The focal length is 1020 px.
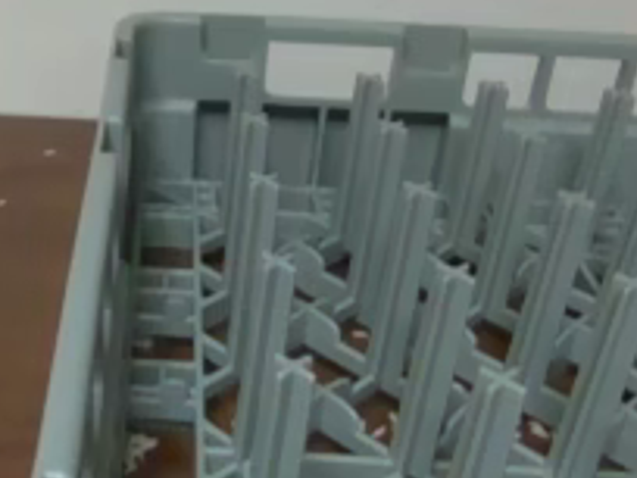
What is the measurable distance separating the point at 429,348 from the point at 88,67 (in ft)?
1.082

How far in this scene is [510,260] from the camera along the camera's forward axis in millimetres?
459

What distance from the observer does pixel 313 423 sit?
36.9cm

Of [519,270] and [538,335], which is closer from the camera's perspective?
[538,335]

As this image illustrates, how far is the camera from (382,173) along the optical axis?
0.450 m

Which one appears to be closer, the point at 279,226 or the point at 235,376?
the point at 235,376

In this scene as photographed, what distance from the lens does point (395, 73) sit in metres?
0.485

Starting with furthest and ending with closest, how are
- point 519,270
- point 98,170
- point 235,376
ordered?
point 519,270 → point 235,376 → point 98,170

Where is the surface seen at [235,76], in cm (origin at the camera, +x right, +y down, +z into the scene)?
(-4.0, -7.7, 48.3)

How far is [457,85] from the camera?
48.4 centimetres

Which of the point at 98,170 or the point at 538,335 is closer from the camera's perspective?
the point at 98,170

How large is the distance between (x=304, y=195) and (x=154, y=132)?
0.259ft

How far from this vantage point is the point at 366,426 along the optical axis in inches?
14.95

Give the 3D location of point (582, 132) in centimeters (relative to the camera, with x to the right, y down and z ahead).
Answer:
(11.2, -4.6, 47.7)

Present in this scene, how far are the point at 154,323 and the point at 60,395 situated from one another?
7.17 inches

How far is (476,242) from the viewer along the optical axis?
490 millimetres

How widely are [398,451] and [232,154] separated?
7.66 inches

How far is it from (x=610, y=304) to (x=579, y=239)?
0.052 m

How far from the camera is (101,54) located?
58.1 centimetres

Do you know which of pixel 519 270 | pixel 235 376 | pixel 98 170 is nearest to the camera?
pixel 98 170

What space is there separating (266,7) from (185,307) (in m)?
0.230

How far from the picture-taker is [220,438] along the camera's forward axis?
349mm

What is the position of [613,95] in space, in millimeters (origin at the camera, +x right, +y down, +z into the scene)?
(121, -61, 463)
